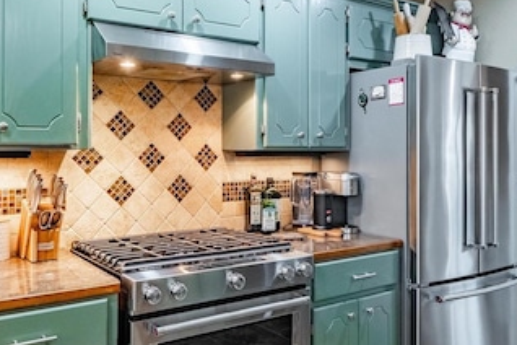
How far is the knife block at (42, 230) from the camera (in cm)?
216.7
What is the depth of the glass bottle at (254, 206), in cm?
297.5
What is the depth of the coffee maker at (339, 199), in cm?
299.6
